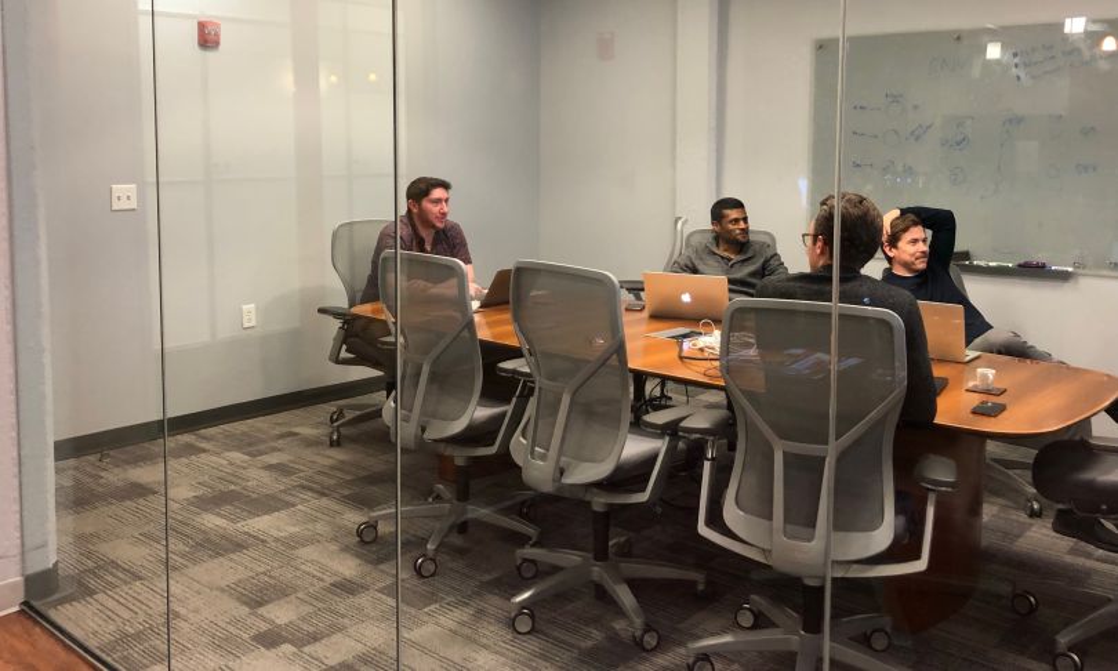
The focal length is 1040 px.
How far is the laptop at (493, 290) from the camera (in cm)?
236.5
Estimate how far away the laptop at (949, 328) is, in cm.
155.5
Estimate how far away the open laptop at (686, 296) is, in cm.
193.9
